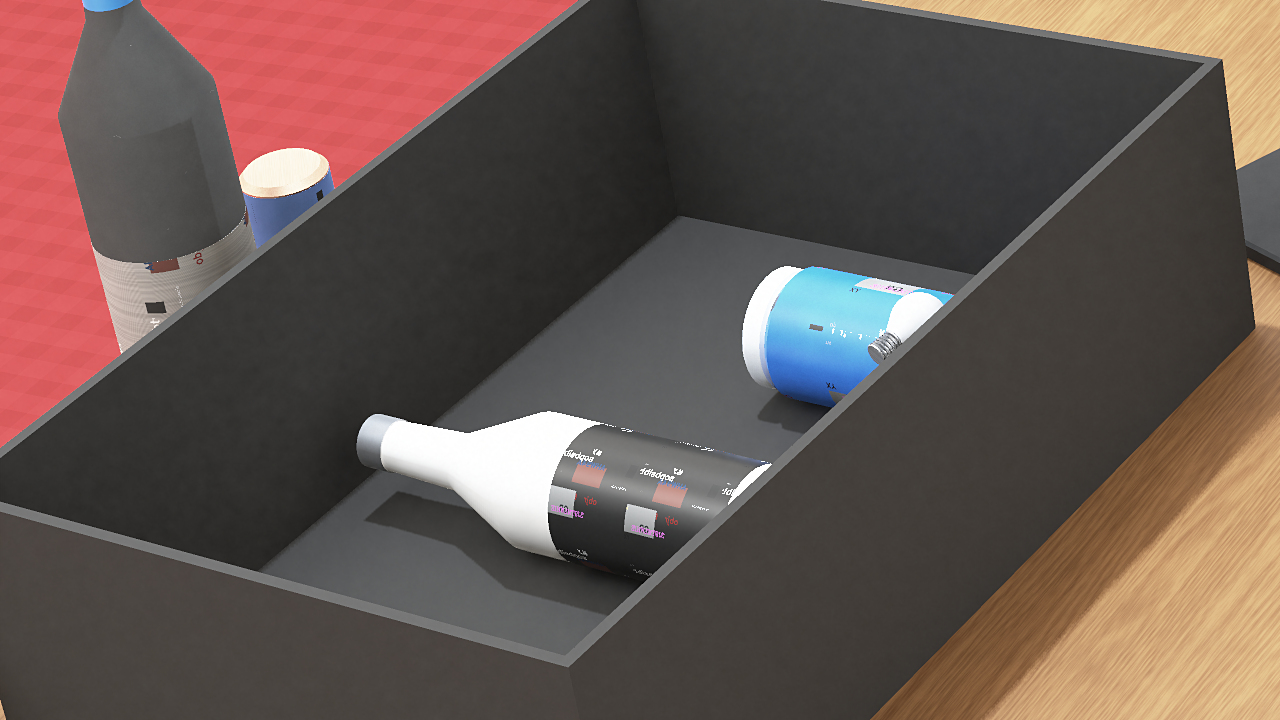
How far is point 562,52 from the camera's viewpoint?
2687 mm

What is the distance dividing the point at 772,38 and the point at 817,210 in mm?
113

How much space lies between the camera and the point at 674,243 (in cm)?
278.1

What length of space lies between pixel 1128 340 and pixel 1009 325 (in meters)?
0.12

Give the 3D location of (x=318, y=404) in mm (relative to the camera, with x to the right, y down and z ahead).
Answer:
(-177, 24, 2566)

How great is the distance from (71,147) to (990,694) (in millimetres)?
595

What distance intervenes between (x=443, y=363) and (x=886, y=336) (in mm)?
297

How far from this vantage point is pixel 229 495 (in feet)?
8.26

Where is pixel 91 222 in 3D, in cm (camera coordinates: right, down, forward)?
(-30.1, -7.5, 256.0)

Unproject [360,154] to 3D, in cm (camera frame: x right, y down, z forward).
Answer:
(-29.4, -21.6, 490.5)

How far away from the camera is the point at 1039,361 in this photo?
7.896ft

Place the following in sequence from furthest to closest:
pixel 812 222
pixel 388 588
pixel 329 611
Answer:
pixel 812 222
pixel 388 588
pixel 329 611

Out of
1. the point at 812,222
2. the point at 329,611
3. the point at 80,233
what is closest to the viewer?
the point at 329,611

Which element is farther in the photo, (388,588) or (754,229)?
(754,229)

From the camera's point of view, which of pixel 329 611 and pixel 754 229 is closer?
pixel 329 611

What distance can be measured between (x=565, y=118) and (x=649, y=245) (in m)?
0.12

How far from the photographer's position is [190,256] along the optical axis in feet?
8.37

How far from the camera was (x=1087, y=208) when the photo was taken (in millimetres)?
2418

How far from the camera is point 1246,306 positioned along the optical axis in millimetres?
2577

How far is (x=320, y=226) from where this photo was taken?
2.54 meters

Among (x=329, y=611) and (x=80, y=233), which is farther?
(x=80, y=233)

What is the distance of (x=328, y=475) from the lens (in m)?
2.58

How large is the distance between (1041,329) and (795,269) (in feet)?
0.74
